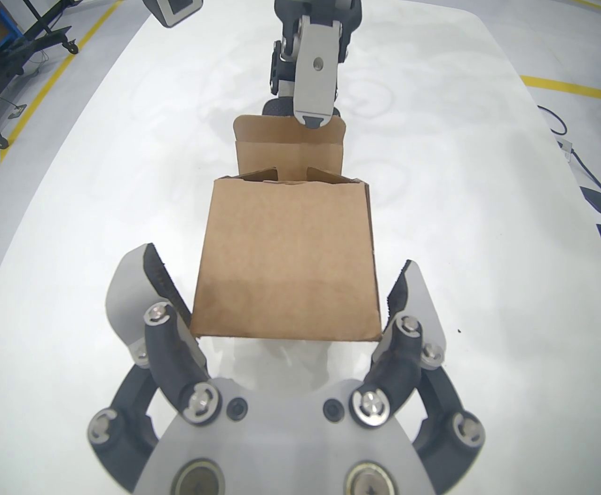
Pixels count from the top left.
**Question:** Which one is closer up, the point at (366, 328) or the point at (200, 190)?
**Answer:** the point at (366, 328)

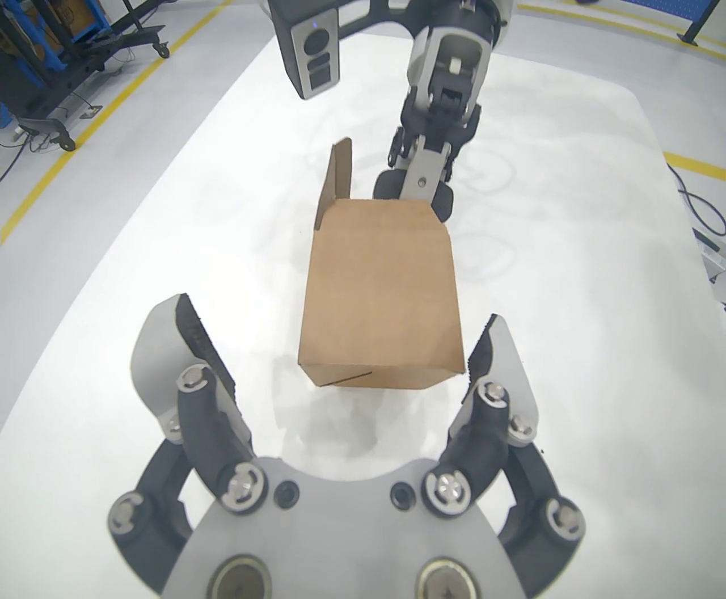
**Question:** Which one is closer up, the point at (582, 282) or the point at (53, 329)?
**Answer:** the point at (582, 282)

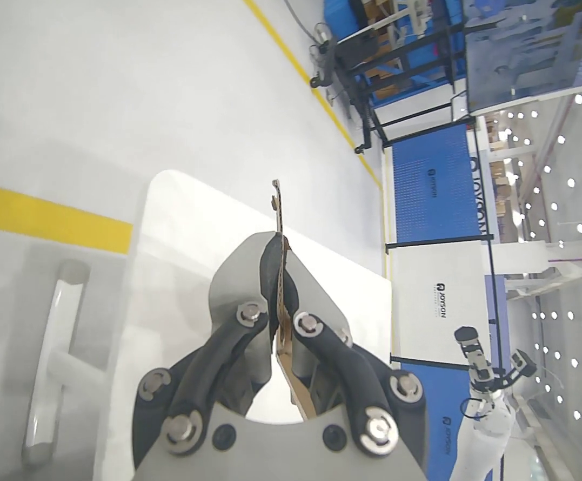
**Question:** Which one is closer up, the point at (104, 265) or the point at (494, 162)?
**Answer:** the point at (104, 265)

